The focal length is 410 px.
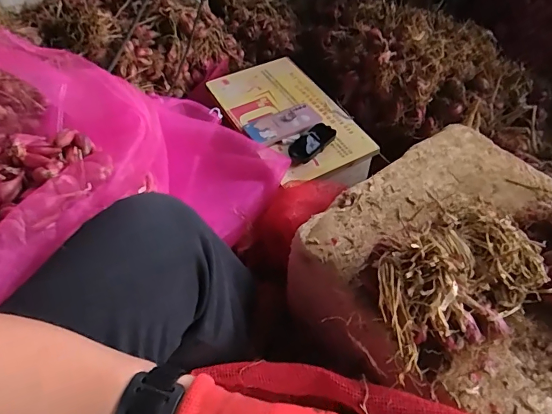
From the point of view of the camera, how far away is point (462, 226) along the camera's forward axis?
47.1cm

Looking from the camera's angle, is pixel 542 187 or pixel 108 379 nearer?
pixel 108 379

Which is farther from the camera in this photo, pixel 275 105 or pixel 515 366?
pixel 275 105

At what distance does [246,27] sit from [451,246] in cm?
94.8

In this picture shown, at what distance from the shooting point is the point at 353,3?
128.3 centimetres

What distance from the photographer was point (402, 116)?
3.195 ft

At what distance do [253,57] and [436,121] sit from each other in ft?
1.727

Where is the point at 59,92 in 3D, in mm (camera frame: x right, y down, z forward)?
(-225, -119, 435)

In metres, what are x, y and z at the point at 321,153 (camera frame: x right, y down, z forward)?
(0.094, -0.111, 0.855)

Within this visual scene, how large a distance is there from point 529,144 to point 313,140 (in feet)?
1.591

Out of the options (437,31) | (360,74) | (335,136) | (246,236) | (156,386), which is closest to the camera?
(156,386)

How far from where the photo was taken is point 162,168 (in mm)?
562

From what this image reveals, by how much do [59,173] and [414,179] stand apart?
49.6 cm

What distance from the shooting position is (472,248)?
463 millimetres

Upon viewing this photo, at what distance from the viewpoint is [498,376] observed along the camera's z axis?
46.7 centimetres

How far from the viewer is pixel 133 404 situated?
0.264m

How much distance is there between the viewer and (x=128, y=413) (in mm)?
261

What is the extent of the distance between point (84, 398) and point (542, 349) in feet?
1.601

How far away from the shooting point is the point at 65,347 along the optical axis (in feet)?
0.950

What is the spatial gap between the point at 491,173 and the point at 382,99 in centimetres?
38.0

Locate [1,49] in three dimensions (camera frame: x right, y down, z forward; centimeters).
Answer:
(-24.5, -14.1, 37.5)

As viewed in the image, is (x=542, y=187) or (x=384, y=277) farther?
(x=542, y=187)

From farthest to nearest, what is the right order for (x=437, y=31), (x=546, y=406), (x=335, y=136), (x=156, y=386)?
(x=437, y=31), (x=335, y=136), (x=546, y=406), (x=156, y=386)
